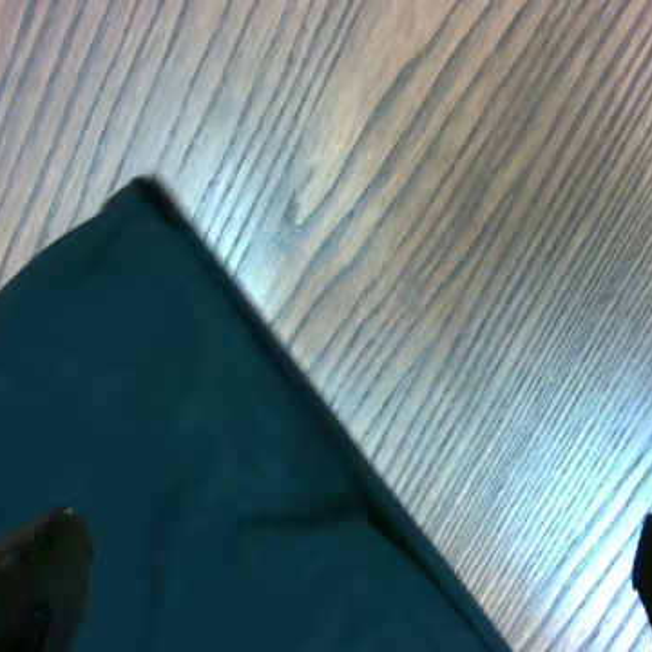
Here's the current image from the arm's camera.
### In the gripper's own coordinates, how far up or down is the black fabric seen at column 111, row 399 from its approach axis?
Down: 5.3cm.

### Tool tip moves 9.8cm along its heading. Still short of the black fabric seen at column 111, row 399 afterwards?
Yes.

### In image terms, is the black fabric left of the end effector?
Yes.

